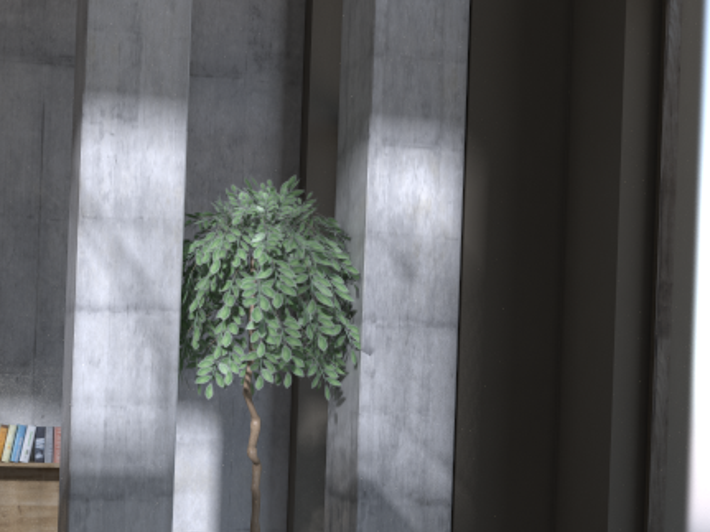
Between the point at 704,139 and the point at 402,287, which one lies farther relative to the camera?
the point at 402,287

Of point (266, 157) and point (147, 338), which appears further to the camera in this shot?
point (266, 157)

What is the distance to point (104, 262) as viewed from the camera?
5.54 metres

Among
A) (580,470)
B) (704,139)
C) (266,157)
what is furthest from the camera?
(266,157)

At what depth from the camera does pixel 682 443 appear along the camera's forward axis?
5398 mm

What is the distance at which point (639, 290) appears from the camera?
559 cm

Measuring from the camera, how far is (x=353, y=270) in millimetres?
5891

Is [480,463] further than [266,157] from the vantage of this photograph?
No

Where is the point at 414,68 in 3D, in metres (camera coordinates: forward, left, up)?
(5.93, -0.24, 0.79)

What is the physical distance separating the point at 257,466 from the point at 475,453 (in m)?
0.89

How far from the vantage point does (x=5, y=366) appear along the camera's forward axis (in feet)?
28.6

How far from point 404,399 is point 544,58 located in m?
1.53

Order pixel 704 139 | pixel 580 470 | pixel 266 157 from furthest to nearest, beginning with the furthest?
1. pixel 266 157
2. pixel 580 470
3. pixel 704 139

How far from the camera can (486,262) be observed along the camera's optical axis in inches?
235

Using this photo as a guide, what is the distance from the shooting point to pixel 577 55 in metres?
6.05

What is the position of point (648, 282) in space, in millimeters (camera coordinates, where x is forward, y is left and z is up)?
(5603, -1124, -68)

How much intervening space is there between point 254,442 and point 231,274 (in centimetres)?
71

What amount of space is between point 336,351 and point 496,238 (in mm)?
809

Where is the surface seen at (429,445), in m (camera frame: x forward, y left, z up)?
(5.85, -0.30, -0.73)

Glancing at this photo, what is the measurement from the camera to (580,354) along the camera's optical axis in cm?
583

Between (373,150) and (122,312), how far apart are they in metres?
1.20

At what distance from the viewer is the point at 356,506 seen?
227 inches

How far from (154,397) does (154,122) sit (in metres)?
1.07
